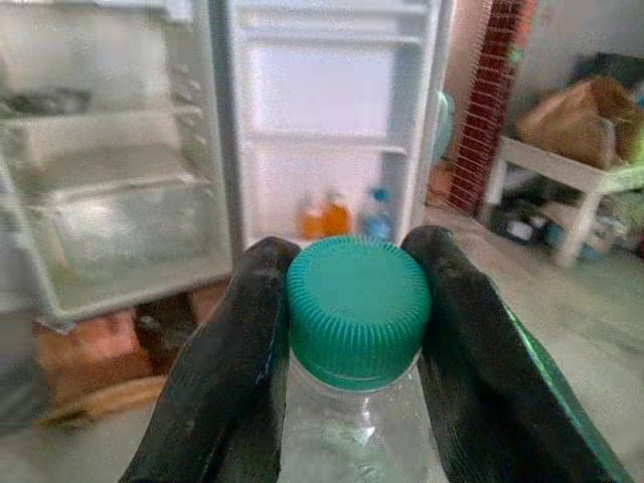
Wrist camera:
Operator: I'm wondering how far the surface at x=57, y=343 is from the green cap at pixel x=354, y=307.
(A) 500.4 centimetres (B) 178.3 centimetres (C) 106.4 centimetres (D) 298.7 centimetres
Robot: (C) 106.4 centimetres
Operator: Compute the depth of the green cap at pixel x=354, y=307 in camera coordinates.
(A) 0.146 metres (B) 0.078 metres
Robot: (B) 0.078 metres
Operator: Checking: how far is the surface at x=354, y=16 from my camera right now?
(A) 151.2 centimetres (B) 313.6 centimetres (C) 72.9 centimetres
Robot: (C) 72.9 centimetres
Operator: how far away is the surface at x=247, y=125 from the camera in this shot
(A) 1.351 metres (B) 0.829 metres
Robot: (B) 0.829 metres
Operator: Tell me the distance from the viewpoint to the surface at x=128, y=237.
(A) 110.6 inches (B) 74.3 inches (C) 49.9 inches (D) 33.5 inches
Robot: (D) 33.5 inches
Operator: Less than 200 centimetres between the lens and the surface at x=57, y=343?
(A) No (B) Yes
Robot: (B) Yes
